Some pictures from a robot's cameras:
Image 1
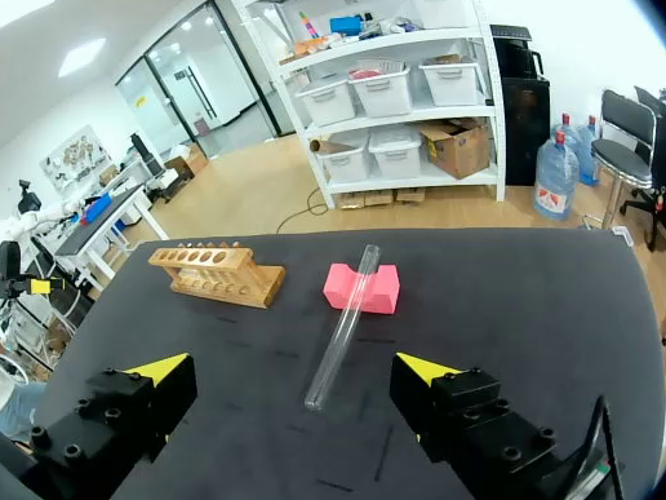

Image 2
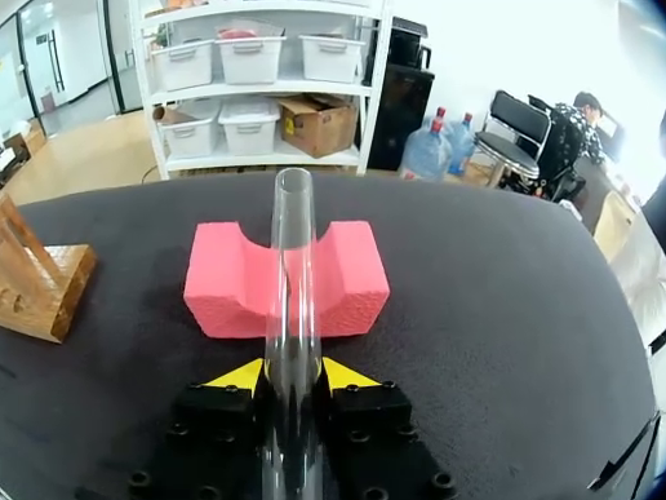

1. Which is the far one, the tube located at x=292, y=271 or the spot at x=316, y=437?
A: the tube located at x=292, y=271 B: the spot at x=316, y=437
A
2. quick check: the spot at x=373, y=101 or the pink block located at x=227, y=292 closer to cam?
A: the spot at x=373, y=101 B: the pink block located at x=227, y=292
B
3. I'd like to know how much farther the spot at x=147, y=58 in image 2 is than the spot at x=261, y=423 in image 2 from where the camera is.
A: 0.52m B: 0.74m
B
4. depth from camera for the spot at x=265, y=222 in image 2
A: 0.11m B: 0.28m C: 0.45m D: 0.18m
D
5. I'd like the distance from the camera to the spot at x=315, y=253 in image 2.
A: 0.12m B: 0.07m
A
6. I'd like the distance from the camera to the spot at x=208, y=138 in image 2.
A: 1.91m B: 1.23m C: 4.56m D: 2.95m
B
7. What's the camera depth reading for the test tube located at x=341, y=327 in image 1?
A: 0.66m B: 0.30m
B
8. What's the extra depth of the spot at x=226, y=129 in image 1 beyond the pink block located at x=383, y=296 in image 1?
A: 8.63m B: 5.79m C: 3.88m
C
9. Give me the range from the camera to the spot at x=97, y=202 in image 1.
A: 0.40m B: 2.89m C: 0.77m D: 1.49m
D
